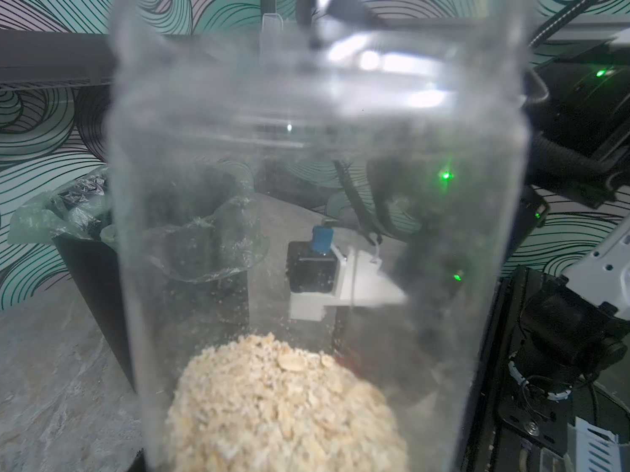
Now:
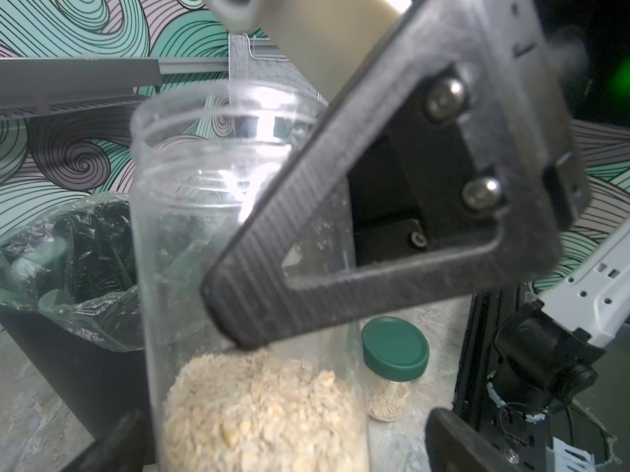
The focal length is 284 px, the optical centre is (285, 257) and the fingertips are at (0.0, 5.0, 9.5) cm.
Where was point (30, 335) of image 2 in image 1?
[88, 267]
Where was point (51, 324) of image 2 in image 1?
[109, 254]
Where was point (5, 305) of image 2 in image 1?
[71, 234]
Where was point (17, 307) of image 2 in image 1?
[80, 238]
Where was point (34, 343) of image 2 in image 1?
[91, 275]
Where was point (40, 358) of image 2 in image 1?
[95, 291]
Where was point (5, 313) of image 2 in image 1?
[70, 242]
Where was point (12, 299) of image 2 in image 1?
[76, 230]
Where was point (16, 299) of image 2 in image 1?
[79, 231]
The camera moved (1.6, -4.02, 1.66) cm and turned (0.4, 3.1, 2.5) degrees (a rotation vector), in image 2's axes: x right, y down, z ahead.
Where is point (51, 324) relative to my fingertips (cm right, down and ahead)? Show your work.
Match in image 1: (109, 254)
Lens distortion: small, but non-square pixels can throw off triangulation
Depth by eye ~ 21.1 cm
Right of the camera ~ -17.4 cm
Down from the camera ~ 4.6 cm
Offset = (right, down, depth) - fingertips = (-17.4, 4.6, 21.1) - (0.0, 5.0, 9.5) = (-17.4, -0.4, 11.6) cm
Would closing now pinch that exact spot? no
